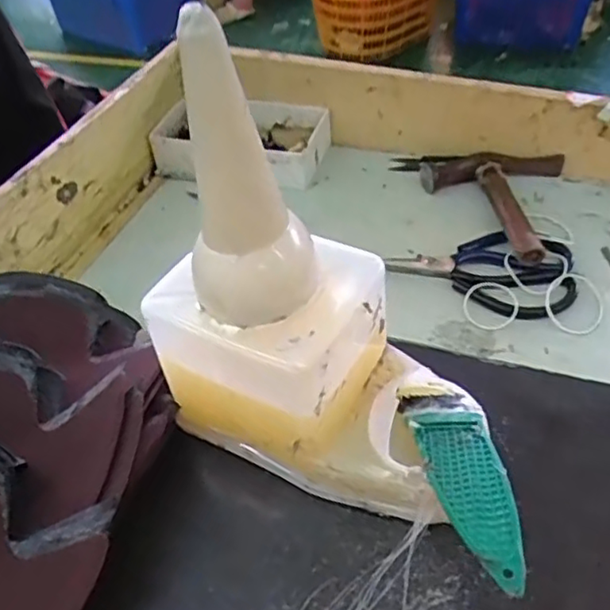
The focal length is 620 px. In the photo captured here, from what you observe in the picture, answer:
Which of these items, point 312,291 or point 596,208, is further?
point 596,208

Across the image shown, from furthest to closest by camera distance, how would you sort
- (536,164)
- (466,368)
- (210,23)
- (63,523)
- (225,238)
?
(536,164), (466,368), (63,523), (225,238), (210,23)

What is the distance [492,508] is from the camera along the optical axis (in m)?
0.31

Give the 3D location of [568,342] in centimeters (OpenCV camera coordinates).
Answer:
(21.2, 3.0, 49.9)

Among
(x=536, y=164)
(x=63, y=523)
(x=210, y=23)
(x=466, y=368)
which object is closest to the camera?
(x=210, y=23)

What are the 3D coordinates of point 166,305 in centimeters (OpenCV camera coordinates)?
(-8.0, 0.0, 35.4)

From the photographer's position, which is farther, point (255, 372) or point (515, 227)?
point (515, 227)

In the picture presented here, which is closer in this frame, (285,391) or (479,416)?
(285,391)

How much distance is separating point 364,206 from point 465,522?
43.0cm

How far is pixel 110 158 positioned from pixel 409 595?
0.49 meters

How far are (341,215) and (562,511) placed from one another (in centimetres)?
40.0

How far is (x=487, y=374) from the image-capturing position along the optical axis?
44.5cm

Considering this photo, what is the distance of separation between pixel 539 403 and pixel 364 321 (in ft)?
0.52

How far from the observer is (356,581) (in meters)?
0.36

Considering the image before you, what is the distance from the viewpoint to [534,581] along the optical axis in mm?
349

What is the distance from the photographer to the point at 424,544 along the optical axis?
1.203ft

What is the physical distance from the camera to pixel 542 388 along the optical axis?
1.433ft

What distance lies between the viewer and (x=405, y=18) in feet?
7.67

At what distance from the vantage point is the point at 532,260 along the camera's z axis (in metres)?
0.54

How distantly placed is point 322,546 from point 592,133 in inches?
18.62

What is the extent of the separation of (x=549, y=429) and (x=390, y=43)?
225.3cm

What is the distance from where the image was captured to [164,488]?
1.343 ft

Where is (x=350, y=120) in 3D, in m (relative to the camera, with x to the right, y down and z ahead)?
(0.052, -0.212, 0.712)
